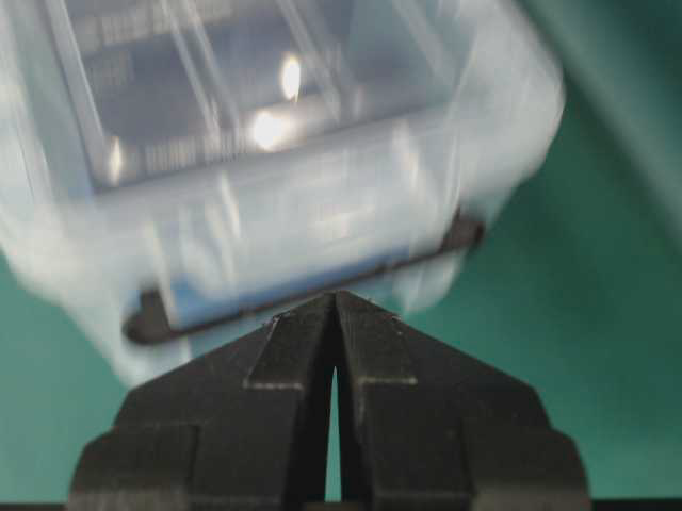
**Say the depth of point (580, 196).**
I'd estimate 411 millimeters.

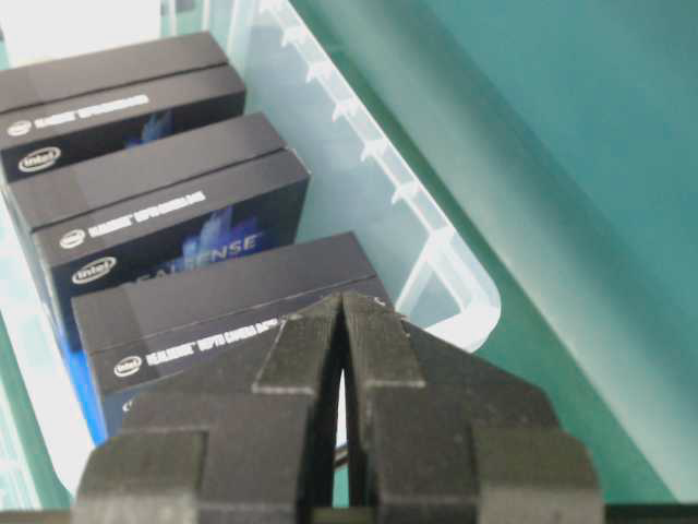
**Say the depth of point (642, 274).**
I'd estimate 488 millimeters.

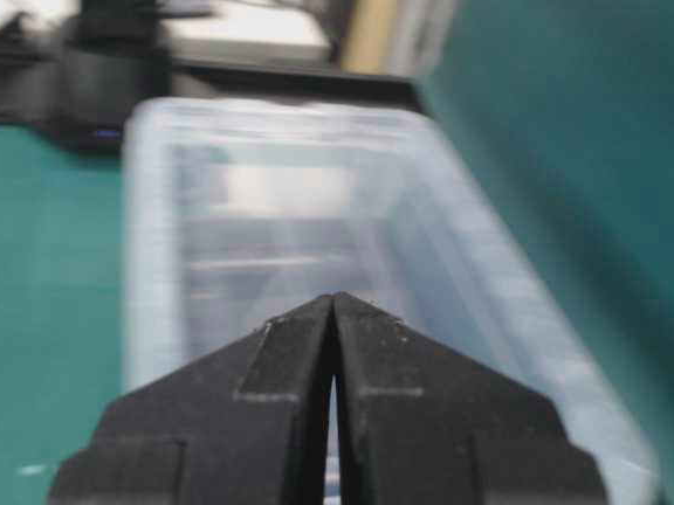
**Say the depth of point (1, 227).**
I'd estimate 605 millimeters.

